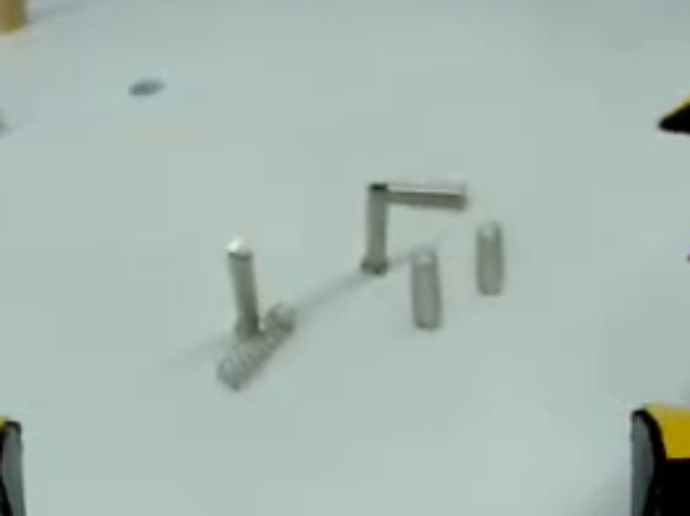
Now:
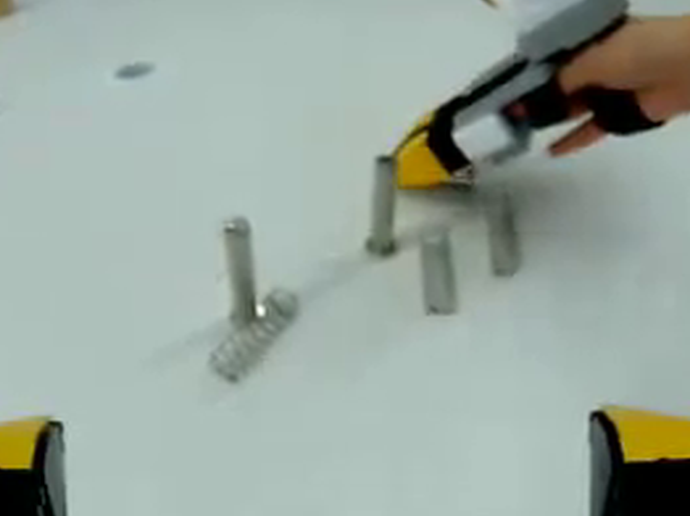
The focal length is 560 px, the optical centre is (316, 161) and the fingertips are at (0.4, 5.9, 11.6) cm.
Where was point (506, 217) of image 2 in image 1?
[495, 239]
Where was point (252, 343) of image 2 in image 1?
[254, 354]
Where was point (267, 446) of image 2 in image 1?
[266, 448]
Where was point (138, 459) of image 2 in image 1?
[148, 460]
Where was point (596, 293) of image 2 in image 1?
[576, 308]
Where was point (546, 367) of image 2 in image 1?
[531, 379]
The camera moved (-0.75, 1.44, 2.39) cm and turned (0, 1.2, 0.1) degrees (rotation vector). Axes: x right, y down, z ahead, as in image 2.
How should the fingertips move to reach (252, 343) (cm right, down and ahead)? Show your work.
Same point in image 1: (254, 354)
Lens distortion: too large to triangulate
Depth: about 24.7 cm
Right of the camera: about -3.0 cm
Down from the camera: about 8.4 cm
From the fingertips = (right, down, depth) - fingertips = (-3.0, 8.4, 24.7) - (0.4, 5.9, 11.6) = (-3.4, 2.5, 13.1) cm
Between the fingers? no
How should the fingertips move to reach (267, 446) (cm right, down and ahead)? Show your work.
Same point in image 1: (266, 448)
Lens distortion: too large to triangulate
Depth: about 20.4 cm
Right of the camera: about -2.0 cm
Down from the camera: about 11.5 cm
From the fingertips = (right, down, depth) - fingertips = (-2.0, 11.5, 20.4) - (0.4, 5.9, 11.6) = (-2.4, 5.6, 8.8) cm
Between the fingers? no
